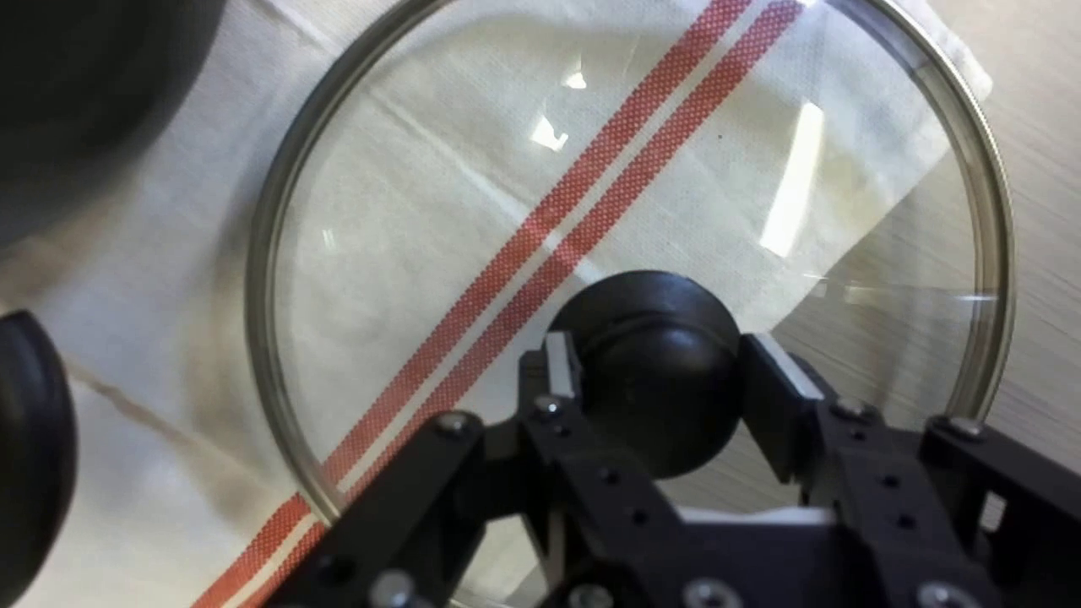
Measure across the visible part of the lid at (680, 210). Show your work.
Physical span: about 24.7 cm
Edges: (249, 279), (998, 160)
Span in pixels = sqrt((998 - 249)^2 + (279 - 160)^2) = 758 px
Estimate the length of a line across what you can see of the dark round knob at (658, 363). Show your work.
Physical span: about 5.6 cm
Edges: (622, 274), (699, 465)
Span in pixels = sqrt((699 - 622)^2 + (465 - 274)^2) = 206 px
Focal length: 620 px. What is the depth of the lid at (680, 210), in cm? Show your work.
Distance from the camera = focal length * physical span / span in pixels = 620 * 24.7 / 758 = 20.2 cm
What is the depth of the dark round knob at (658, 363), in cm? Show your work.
Distance from the camera = focal length * physical span / span in pixels = 620 * 5.6 / 206 = 16.9 cm
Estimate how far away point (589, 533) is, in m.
0.089
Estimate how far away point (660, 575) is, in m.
0.075
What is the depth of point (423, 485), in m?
0.101
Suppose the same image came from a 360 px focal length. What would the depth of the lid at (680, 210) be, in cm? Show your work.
Distance from the camera = focal length * physical span / span in pixels = 360 * 24.7 / 758 = 11.7 cm
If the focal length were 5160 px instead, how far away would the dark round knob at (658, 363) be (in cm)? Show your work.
Distance from the camera = focal length * physical span / span in pixels = 5160 * 5.6 / 206 = 140.3 cm
